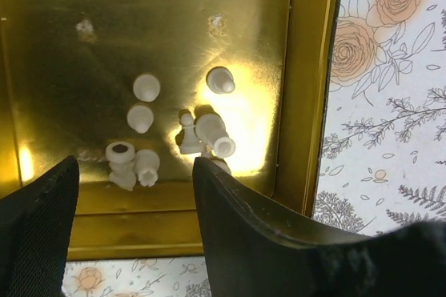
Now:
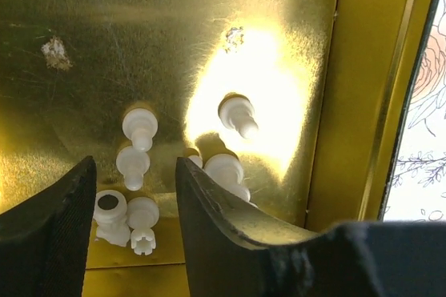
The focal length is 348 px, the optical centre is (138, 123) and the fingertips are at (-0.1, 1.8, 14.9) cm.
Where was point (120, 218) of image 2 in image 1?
[129, 162]
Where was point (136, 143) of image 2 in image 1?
[143, 101]
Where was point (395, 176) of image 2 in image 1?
[345, 139]
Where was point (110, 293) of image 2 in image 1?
[115, 235]
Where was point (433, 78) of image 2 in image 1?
[366, 58]
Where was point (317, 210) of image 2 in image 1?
[284, 165]
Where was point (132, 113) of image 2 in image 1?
[141, 77]
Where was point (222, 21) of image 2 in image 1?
[208, 9]
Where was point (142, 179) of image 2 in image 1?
[148, 131]
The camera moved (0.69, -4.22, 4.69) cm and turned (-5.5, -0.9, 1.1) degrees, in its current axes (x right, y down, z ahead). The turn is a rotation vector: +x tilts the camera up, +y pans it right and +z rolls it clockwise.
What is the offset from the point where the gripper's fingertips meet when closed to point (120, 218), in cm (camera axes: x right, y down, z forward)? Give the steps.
In image 1: (129, 162)
Lens distortion: small
Without the rotation = (129, 162) rotated by (5.5, 0.9, -1.1) degrees = (135, 129)
Disparity in y = 129 - 218 = -89 px
Pixels from centre = 129 - 123 = 6 px
Depth = (focal length · move down - pixels from centre · move ahead) / disparity = (348 · (-4.22) - 6 · 4.69) / (-89) = (-1468.56 - 28.14) / (-89) = -1496.7 / (-89) = 16.8 cm
Right of the camera = (x - centre x) · depth / focal length = (120 - 138) · 16.8 / 348 = -0.9 cm
Down from the camera = (y - centre y) · depth / focal length = (218 - 123) · 16.8 / 348 = 4.6 cm
From the fingertips = (right, down, depth) - fingertips = (-0.9, 4.6, 16.8) - (-0.1, 1.8, 14.9) = (-0.8, 2.8, 1.9) cm
Between the fingers? no
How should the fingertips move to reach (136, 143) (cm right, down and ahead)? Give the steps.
In image 1: (143, 101)
Lens distortion: small
Without the rotation = (143, 101) rotated by (5.5, 0.9, -1.1) degrees = (148, 67)
Disparity in y = 67 - 143 = -76 px
Pixels from centre = 67 - 123 = -56 px
Depth = (focal length · move down - pixels from centre · move ahead) / disparity = (348 · (-4.22) - (-56) · 4.69) / (-76) = (-1468.56 - (-262.64)) / (-76) = -1205.92 / (-76) = 15.9 cm
Right of the camera = (x - centre x) · depth / focal length = (136 - 138) · 15.9 / 348 = -0.1 cm
Down from the camera = (y - centre y) · depth / focal length = (143 - 123) · 15.9 / 348 = 0.9 cm
From the fingertips = (right, down, depth) - fingertips = (-0.1, 0.9, 15.9) - (-0.1, 1.8, 14.9) = (0.0, -0.9, 1.0) cm
Between the fingers? maybe
